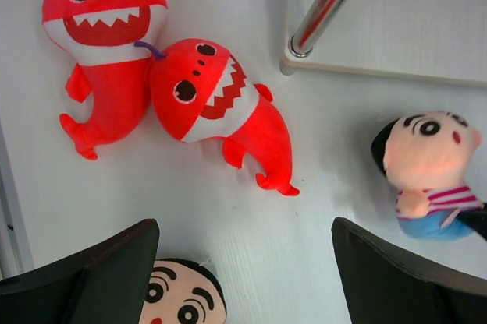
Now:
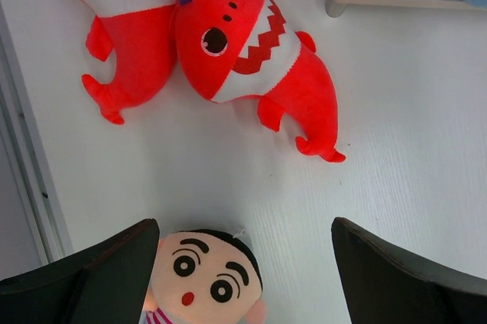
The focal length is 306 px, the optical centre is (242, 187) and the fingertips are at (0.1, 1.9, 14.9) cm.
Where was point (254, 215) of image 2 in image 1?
[219, 244]
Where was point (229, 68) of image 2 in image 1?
[198, 114]
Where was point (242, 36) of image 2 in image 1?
[209, 87]
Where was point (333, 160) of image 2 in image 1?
[289, 193]
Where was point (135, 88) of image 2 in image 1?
[109, 127]
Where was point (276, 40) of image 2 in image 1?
[238, 91]
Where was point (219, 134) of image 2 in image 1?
[187, 170]
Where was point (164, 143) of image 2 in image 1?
[135, 178]
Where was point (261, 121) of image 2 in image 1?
[225, 159]
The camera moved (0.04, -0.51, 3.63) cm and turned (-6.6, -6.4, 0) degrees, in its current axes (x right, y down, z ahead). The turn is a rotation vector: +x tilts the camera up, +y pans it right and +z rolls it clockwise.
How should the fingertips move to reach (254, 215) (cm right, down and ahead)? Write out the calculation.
Same point in image 1: (219, 244)
Lens distortion: small
Without the rotation = (219, 244) rotated by (6.6, 6.4, 0) degrees = (253, 208)
Parallax in y = 208 − 215 = -7 px, too small to triangulate
Estimated depth ≈ 38.3 cm
Right of the camera = (x − centre x) × depth ÷ focal length = (254 − 242) × 38.3 ÷ 306 = 1.5 cm
Down from the camera = (y − centre y) × depth ÷ focal length = (215 − 187) × 38.3 ÷ 306 = 3.5 cm
Offset = (right, down, depth) − fingertips = (1.5, 3.5, 38.3) − (0.1, 1.9, 14.9) = (1.4, 1.6, 23.4) cm
Between the fingers? no
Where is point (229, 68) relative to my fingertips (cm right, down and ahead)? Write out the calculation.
Same point in image 1: (198, 114)
Lens distortion: small
Without the rotation = (198, 114) rotated by (6.6, 6.4, 0) degrees = (232, 76)
Parallax in y = 76 − 68 = 8 px, too small to triangulate
Estimated depth ≈ 28.1 cm
Right of the camera = (x − centre x) × depth ÷ focal length = (229 − 242) × 28.1 ÷ 306 = -1.2 cm
Down from the camera = (y − centre y) × depth ÷ focal length = (68 − 187) × 28.1 ÷ 306 = -10.9 cm
Offset = (right, down, depth) − fingertips = (-1.2, -10.9, 28.1) − (0.1, 1.9, 14.9) = (-1.3, -12.8, 13.2) cm
Between the fingers? no
